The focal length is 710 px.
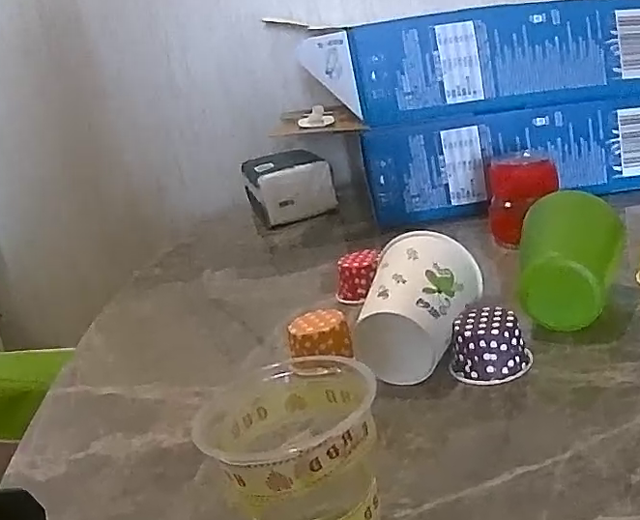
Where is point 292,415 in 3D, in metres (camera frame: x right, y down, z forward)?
(-0.012, 0.064, 0.294)

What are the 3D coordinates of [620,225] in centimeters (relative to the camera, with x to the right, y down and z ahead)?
(20.0, -2.8, 45.8)

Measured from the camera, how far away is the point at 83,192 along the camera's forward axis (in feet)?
3.187

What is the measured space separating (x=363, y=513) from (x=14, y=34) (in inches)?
34.26

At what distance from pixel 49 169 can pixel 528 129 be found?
64.0 cm

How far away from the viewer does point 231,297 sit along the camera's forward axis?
0.649m

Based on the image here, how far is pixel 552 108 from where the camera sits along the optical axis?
2.218 feet

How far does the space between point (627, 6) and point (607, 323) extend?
0.378 metres

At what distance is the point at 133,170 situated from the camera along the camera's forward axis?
964mm

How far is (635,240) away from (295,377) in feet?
1.265

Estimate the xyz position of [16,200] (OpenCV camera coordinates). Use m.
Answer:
(-0.432, -0.097, 0.970)

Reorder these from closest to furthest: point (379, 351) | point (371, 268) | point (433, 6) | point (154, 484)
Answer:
point (154, 484), point (379, 351), point (371, 268), point (433, 6)

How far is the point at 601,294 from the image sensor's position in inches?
16.38

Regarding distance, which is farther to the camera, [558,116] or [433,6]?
[433,6]

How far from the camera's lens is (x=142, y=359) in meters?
0.558

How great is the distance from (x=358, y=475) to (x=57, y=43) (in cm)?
83.2

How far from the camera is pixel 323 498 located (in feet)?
0.867

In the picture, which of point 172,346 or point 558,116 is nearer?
point 172,346

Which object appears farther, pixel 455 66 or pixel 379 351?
pixel 455 66

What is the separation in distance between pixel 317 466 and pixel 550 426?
149 mm

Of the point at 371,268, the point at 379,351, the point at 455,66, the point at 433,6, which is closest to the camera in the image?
the point at 379,351

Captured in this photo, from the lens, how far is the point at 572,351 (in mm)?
415

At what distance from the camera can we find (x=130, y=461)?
0.415m
